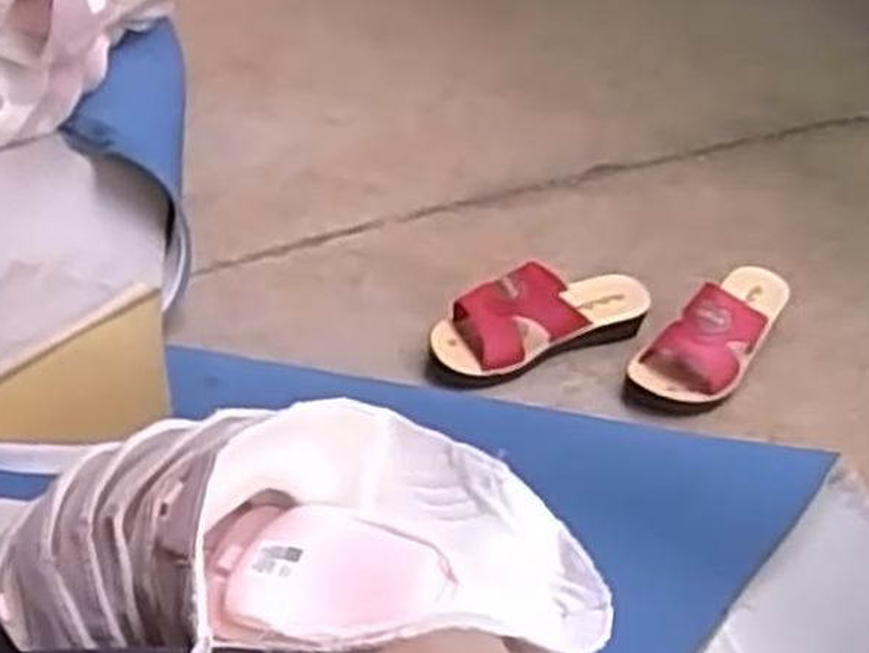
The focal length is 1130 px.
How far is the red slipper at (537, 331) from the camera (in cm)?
107.2
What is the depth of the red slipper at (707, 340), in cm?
108.3
